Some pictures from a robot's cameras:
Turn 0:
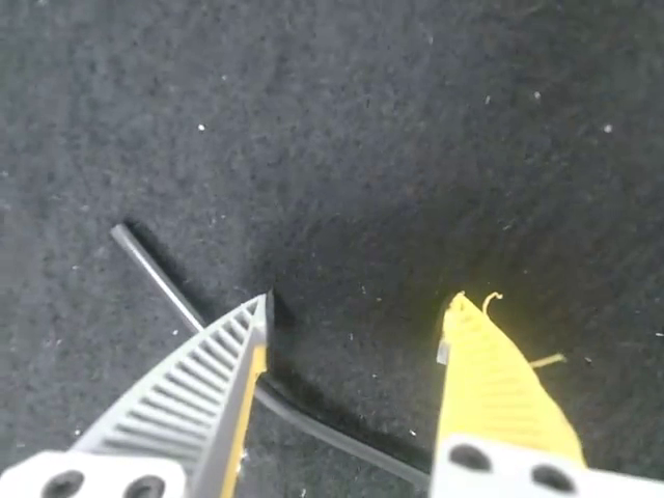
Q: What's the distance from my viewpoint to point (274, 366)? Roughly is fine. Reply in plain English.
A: Point (274, 366) sits about 12 cm away.
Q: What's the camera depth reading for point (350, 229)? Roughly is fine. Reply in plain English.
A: The camera is 11 cm from point (350, 229).
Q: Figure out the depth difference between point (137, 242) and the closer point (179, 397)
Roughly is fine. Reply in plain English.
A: It's 2 cm deeper.
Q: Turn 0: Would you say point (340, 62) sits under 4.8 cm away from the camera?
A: No.
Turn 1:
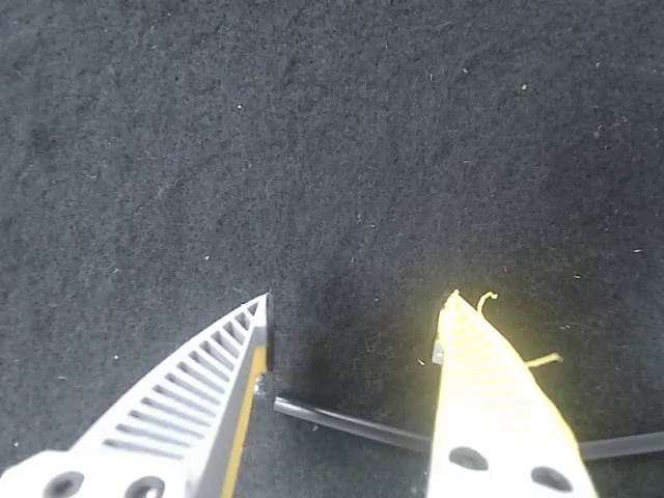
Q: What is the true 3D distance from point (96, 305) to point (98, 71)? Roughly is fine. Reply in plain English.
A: Around 8 cm, point to point.
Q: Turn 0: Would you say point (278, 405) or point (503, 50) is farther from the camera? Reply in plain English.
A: Point (278, 405) is further.
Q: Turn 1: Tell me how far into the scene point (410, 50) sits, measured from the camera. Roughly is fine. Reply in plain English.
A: Close to 16 cm.
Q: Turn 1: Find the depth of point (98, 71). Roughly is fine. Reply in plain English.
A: Roughly 17 cm.
